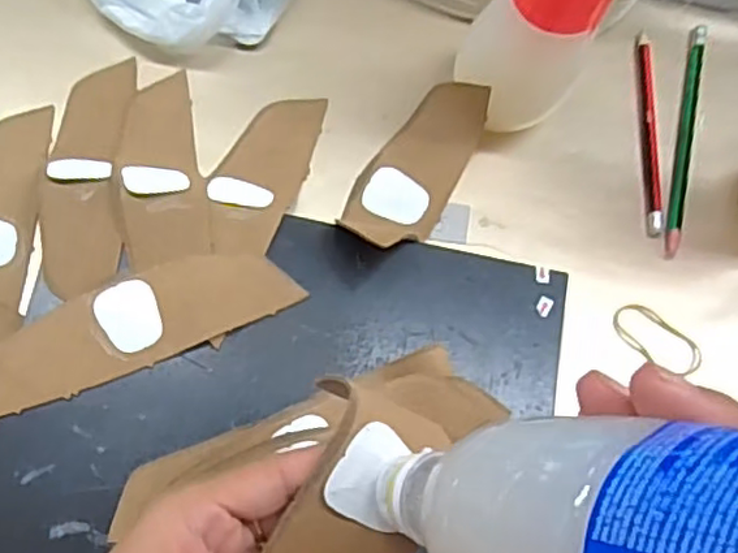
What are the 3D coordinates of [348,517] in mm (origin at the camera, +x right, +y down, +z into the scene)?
(-8, 84, 254)

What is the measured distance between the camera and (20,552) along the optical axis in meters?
0.341

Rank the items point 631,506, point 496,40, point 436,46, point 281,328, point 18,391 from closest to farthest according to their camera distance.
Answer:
point 631,506
point 18,391
point 281,328
point 496,40
point 436,46

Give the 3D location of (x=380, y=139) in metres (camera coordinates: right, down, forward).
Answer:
(0.002, -0.084, 0.509)

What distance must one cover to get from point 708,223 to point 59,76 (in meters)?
0.422

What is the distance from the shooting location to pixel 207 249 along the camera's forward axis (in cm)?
42.6

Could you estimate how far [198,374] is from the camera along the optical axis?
401 mm

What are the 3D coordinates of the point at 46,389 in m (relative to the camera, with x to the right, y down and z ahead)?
(-0.177, 0.060, 0.377)

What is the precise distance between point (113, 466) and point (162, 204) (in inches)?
6.06

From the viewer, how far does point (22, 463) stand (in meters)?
0.360

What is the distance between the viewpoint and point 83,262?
0.408 metres

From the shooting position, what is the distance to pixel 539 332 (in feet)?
1.499

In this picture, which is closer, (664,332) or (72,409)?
(72,409)

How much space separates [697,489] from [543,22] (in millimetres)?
343

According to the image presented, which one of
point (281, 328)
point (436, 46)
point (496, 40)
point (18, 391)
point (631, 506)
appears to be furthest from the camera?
point (436, 46)

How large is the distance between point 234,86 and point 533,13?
0.181 meters

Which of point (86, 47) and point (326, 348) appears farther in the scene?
point (86, 47)

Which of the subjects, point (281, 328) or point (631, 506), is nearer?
point (631, 506)

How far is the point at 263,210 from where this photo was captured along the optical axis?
44.8 cm

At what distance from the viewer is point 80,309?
39.7 centimetres

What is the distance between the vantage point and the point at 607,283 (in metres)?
0.502

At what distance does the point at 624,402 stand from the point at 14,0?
464 millimetres

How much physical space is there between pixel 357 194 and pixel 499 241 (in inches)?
3.65
